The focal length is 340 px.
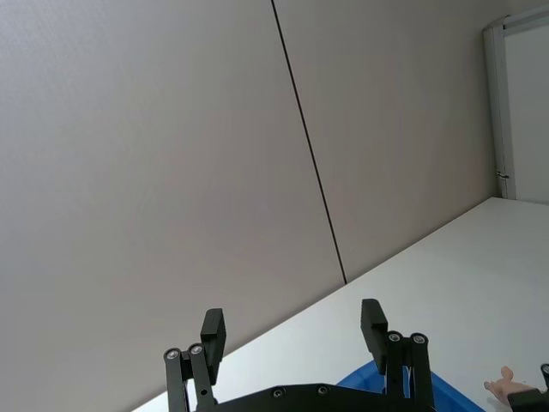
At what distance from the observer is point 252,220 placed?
0.504 metres

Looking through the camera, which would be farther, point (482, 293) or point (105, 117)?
point (482, 293)

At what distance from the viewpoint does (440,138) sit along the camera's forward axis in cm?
66.5

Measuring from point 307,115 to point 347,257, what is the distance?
25.6 centimetres

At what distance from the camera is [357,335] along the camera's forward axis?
1.581ft

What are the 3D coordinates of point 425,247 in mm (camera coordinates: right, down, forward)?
(287, 89, 644)

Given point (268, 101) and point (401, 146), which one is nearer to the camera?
point (268, 101)

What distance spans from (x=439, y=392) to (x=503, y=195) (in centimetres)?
59.9

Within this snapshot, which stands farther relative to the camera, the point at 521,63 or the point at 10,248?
the point at 521,63

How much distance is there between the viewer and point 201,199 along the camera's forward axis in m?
0.464

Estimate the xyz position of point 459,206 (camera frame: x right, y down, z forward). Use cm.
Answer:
(39.4, 1.2, 72.2)

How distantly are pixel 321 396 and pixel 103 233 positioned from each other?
371 mm

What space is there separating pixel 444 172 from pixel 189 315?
555 mm

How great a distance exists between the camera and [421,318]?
477mm

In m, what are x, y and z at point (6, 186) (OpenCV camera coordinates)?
(-0.293, -0.015, 0.363)

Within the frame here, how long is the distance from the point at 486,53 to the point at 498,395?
2.042 feet

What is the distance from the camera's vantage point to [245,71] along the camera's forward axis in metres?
0.470

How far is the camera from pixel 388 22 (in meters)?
0.567

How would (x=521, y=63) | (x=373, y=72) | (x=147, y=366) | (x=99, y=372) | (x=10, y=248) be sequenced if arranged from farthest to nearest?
(x=521, y=63) → (x=373, y=72) → (x=147, y=366) → (x=99, y=372) → (x=10, y=248)

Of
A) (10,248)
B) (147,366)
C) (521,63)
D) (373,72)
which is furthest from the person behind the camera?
(521,63)

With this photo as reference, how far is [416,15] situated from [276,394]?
2.174 ft

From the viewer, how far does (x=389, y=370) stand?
14.3 centimetres

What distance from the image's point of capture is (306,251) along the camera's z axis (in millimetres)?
556
